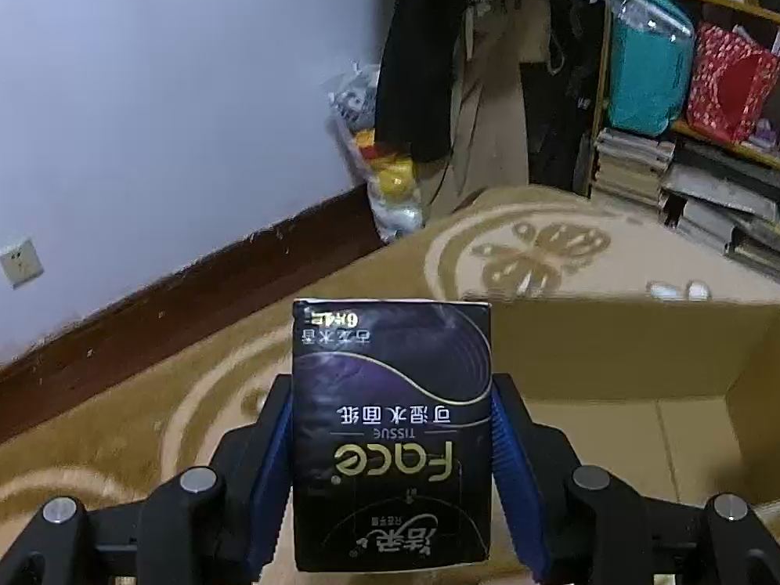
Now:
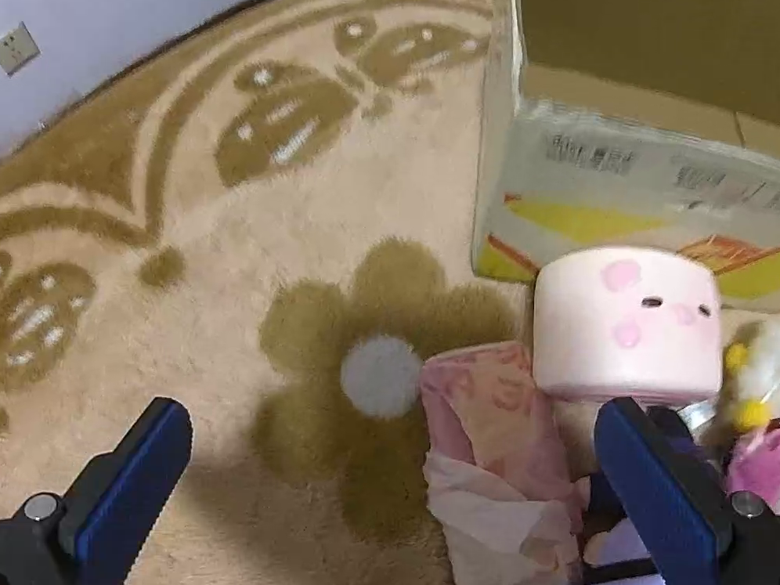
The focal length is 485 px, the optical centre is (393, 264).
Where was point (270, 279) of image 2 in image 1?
[284, 584]
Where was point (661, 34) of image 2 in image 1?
[586, 365]
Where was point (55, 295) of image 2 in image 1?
hidden
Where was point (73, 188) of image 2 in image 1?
[109, 479]
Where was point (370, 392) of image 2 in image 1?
out of view
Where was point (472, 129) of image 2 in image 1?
hidden
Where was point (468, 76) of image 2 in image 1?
hidden
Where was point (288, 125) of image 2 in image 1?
hidden
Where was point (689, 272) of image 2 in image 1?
hidden
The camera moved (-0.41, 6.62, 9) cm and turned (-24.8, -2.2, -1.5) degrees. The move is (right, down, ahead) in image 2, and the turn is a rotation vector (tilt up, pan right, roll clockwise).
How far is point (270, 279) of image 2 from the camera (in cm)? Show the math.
Match in image 1: (284, 584)
Lens distortion: too large to triangulate
Depth ≈ 21.2 cm
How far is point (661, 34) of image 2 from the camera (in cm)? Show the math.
Match in image 1: (586, 365)
Lens distortion: too large to triangulate
Depth ≈ 22.0 cm
